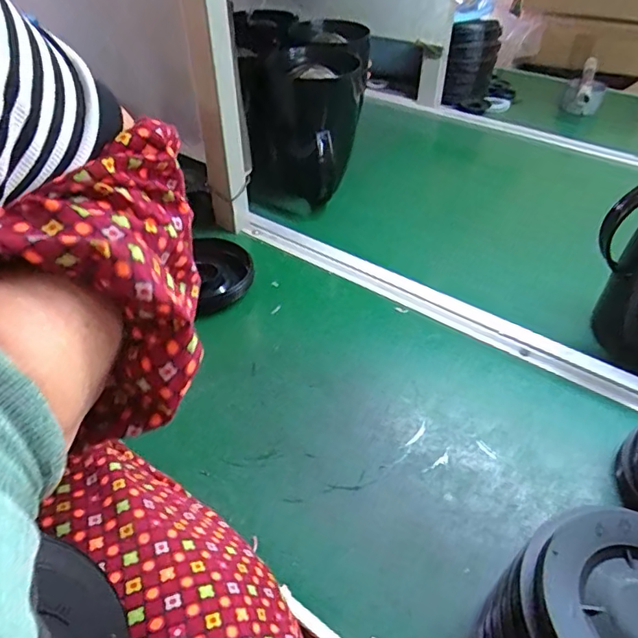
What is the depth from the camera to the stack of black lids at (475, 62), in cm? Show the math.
Opposite edges: (477, 19), (464, 102)
True size across the line of sight ≈ 16.0 cm
Apparent size = √((477 - 464)² + (102 - 19)²) = 84 px
Focal length ≈ 520 px
Depth = focal length · true size / apparent size = 520 · 16.0 / 84 = 99.0 cm
